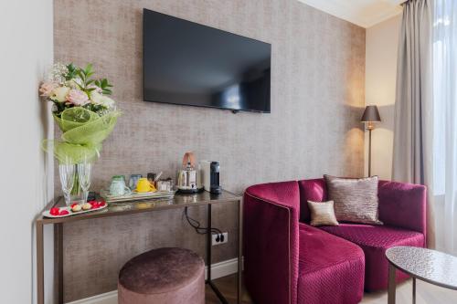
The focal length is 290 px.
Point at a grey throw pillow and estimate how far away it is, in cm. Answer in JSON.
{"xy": [354, 199], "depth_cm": 218.6}
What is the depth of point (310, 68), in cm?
244.8
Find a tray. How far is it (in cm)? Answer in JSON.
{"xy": [135, 196], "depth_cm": 149.6}
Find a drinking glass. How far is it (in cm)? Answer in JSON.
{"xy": [67, 179], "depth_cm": 133.6}
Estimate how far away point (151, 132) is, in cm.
178.1
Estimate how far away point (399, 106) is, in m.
2.47
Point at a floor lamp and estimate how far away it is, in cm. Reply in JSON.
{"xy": [369, 126], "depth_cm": 275.5}
